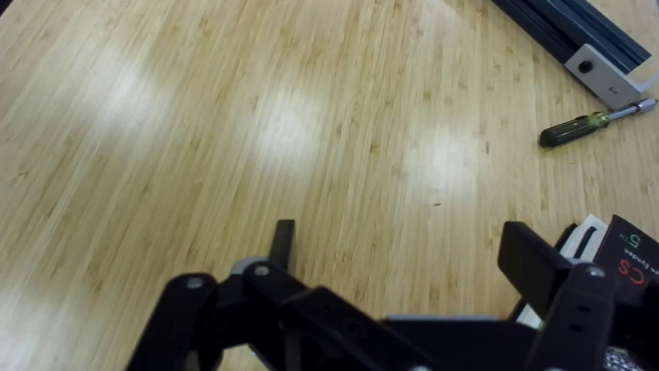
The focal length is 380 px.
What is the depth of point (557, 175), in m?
0.394
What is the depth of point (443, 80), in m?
0.423
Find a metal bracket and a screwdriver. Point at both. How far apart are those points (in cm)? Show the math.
Metal bracket: pixel (602, 75), depth ≈ 41.7 cm
Screwdriver: pixel (571, 130), depth ≈ 38.9 cm
Gap in the image plane ≈ 8.2 cm
Depth gap = 41.7 - 38.9 = 2.8 cm
Total distance = √(gap in the image plane² + depth gap²) = √(8.2² + 2.8²) = 8.7 cm
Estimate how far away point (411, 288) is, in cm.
32.5
